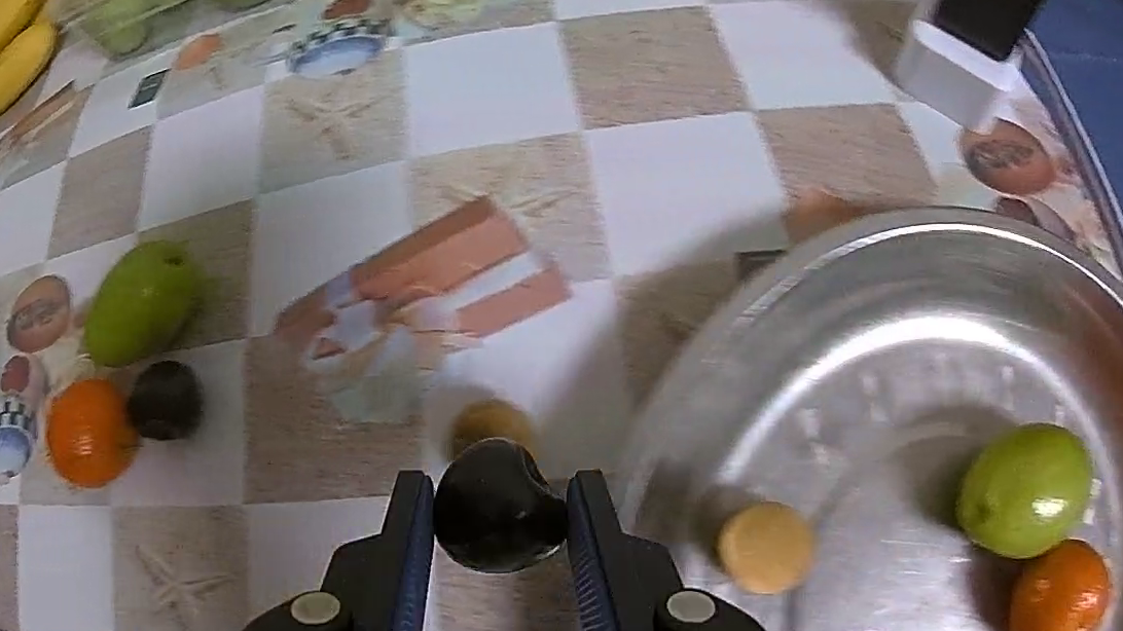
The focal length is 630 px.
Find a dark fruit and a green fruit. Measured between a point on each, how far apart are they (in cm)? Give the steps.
Dark fruit: pixel (497, 517), depth ≈ 11.5 cm
Green fruit: pixel (1023, 491), depth ≈ 12.2 cm
Difference in the image plane ≈ 14.4 cm
Depth difference = 12.2 − 11.5 = 0.7 cm
Distance = √(difference in the image plane² + depth difference²) = √(14.4² + 0.7²) = 14.4 cm
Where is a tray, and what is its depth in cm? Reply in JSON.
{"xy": [857, 281], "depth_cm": 16.3}
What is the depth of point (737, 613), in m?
0.08
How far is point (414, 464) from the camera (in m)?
0.19
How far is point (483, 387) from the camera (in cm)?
19.7
